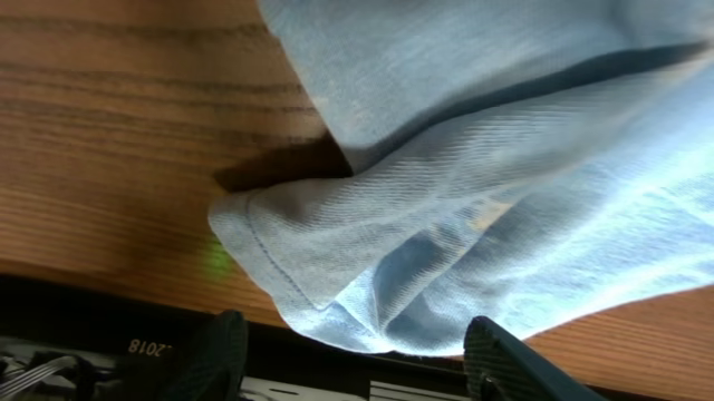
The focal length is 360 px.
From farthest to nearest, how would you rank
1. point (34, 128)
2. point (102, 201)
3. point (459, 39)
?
point (102, 201) → point (34, 128) → point (459, 39)

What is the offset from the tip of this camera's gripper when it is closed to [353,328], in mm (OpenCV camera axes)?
(-1, 16, 45)

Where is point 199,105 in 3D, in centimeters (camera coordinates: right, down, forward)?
(-4.1, -2.5, 9.2)

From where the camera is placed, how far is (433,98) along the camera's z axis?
0.077 m

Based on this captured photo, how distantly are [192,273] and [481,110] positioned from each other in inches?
5.67

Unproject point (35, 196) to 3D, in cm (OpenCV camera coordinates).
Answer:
(-11.7, -0.2, 13.0)

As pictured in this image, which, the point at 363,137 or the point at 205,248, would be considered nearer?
the point at 363,137

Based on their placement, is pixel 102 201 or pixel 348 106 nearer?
pixel 348 106

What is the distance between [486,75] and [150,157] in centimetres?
9.6

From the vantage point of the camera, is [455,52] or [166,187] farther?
[166,187]

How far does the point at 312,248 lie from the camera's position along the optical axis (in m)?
0.100

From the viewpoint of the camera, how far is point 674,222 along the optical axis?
96mm

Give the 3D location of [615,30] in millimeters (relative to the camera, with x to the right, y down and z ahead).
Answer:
(47, -31, 65)

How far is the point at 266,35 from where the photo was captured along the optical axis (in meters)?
0.076

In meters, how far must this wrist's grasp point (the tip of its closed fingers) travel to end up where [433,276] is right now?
0.029

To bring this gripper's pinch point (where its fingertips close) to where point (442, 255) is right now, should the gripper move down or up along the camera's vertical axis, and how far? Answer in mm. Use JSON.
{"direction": "up", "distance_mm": 18}

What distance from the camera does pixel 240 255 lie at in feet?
0.372

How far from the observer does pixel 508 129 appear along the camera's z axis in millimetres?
69

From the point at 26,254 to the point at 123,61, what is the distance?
14.0 centimetres

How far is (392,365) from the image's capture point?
8.13 inches

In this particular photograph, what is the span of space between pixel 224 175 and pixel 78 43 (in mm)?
46

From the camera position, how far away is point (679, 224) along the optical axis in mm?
96

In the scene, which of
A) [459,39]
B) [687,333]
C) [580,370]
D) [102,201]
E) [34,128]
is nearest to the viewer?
[459,39]

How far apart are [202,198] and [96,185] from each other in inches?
1.44

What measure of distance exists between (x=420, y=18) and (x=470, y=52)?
12mm

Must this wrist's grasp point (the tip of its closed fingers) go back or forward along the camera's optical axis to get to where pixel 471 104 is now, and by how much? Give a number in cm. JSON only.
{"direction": "back", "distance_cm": 1.9}

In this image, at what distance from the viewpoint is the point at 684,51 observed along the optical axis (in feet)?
0.209
